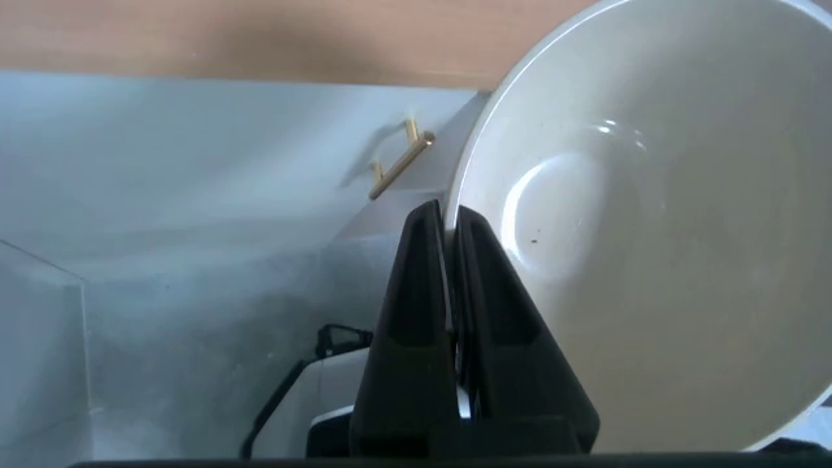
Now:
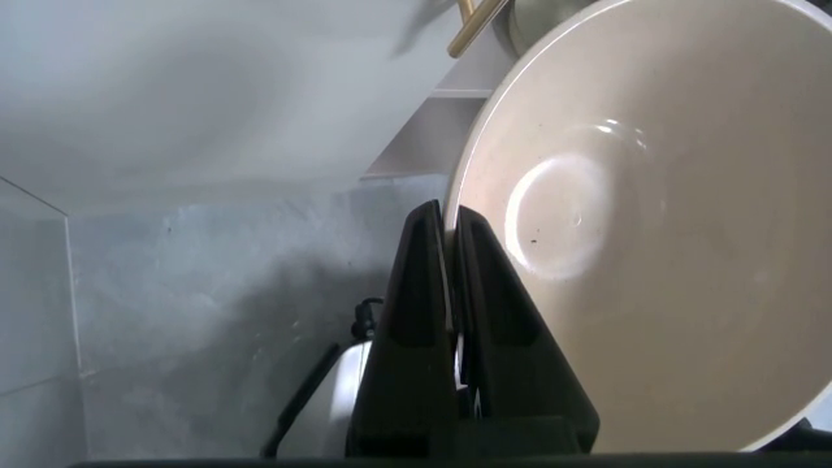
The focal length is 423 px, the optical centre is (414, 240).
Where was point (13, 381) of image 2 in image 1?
[44, 419]
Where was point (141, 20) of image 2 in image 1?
[163, 195]
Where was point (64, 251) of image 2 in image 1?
[79, 307]
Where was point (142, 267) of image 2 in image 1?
[143, 318]
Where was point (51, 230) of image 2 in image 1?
[70, 291]
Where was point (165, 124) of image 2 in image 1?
[171, 231]
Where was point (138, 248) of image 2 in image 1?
[140, 302]
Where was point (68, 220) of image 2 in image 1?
[82, 280]
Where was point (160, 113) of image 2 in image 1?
[168, 227]
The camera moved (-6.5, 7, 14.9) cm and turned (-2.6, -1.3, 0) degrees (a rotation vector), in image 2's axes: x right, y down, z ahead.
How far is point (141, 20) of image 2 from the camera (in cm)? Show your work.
In image 1: (163, 195)
Lens distortion: small
Without the rotation = (163, 195) rotated by (2.6, 1.3, 0) degrees = (174, 176)
Parallax in y = 176 − 20 = 156 px
Pixels from centre = 176 − 240 = -64 px
Depth = (focal length × move down − pixels from centre × move ahead) ÷ parallax = (423 × 7 − (-64) × 14.9) ÷ 156 = (2961 − (-953.6)) ÷ 156 = 3914.6 ÷ 156 = 25.1 cm
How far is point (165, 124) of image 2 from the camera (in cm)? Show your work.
In image 1: (171, 231)
Lens distortion: small
Without the rotation = (171, 231) rotated by (2.6, 1.3, 0) degrees = (183, 212)
Parallax in y = 212 − 124 = 88 px
Pixels from centre = 212 − 240 = -28 px
Depth = (focal length × move down − pixels from centre × move ahead) ÷ parallax = (423 × 7 − (-28) × 14.9) ÷ 88 = (2961 − (-417.2)) ÷ 88 = 3378.2 ÷ 88 = 38.4 cm
